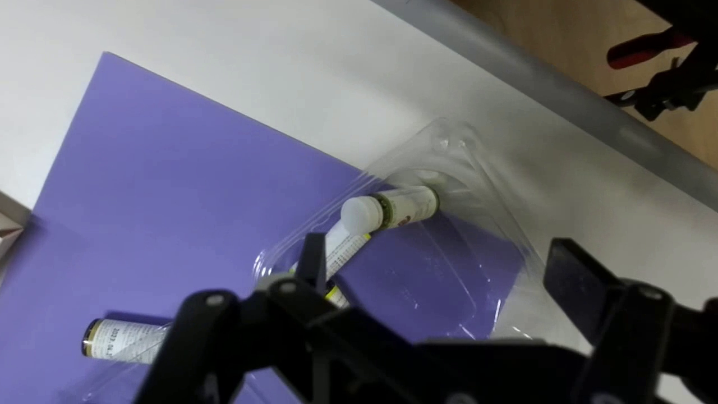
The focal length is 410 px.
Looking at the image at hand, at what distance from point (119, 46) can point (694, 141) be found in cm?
139.4

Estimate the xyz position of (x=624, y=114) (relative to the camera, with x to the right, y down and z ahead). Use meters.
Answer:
(0.209, -0.072, 0.327)

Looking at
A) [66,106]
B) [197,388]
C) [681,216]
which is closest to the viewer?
[197,388]

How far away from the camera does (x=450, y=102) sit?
0.301 meters

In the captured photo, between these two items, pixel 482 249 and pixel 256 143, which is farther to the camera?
pixel 482 249

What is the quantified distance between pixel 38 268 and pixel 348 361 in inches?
11.02

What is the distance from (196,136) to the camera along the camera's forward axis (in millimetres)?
278

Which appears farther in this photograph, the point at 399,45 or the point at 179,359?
the point at 399,45

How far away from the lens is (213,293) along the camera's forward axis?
109mm

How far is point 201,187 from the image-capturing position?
0.922 feet

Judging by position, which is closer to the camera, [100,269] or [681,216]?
[100,269]

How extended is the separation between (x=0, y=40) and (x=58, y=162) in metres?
0.082

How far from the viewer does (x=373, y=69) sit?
11.47 inches

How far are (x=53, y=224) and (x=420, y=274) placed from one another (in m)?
0.252

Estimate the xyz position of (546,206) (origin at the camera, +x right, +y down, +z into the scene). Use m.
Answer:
(0.143, 0.001, 0.318)

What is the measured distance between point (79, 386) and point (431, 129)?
30.2 cm

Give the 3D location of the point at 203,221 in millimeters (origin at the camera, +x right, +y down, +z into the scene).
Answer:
(-109, 12, 283)

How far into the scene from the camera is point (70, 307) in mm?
275

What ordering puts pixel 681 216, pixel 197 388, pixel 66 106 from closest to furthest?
pixel 197 388 → pixel 66 106 → pixel 681 216

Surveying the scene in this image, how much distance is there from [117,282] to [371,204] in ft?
0.604

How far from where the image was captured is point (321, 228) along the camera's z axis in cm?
29.4

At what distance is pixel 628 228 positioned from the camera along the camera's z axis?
330 millimetres

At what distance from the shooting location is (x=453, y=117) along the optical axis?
11.90 inches
